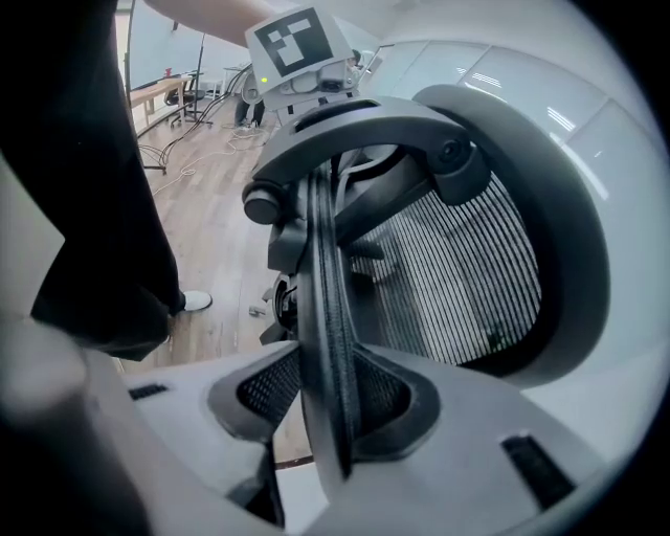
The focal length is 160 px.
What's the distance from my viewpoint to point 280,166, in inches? 4.7in.
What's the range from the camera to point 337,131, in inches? 3.9in.
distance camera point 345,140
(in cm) 10.3cm.
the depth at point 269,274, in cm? 106.0cm.
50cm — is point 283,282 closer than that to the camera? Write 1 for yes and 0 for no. 1
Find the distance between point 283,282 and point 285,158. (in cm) 28.2cm.
